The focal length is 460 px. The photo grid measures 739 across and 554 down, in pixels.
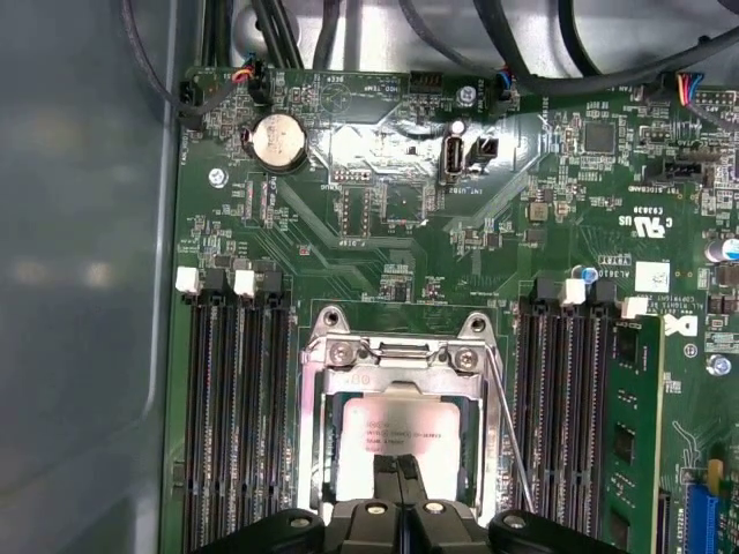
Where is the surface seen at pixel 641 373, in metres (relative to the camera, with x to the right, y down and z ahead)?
(0.089, 0.030, 0.149)

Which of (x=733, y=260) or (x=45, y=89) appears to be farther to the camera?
(x=733, y=260)

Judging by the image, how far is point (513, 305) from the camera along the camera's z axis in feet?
0.572

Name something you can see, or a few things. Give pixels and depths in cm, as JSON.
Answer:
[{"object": "cpu cover", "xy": [398, 372], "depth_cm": 16.8}, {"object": "round coin battery", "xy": [276, 141], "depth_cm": 17.0}]

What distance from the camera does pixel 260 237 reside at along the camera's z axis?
0.176m

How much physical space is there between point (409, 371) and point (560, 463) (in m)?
0.068

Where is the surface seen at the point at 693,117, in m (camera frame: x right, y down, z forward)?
(0.125, -0.064, 0.174)

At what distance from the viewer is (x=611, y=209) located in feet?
0.572

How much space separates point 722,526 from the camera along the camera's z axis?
0.159 meters

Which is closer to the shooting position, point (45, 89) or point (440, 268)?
point (45, 89)

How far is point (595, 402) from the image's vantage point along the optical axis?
6.66 inches

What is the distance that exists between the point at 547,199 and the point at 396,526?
13.0 cm

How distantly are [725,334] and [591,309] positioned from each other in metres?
0.057

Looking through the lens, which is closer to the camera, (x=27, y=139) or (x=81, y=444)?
(x=27, y=139)

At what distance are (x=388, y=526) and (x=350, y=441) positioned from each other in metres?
0.069

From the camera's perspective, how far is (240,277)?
158 millimetres

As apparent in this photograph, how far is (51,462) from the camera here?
118mm

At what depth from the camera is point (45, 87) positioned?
0.360 feet
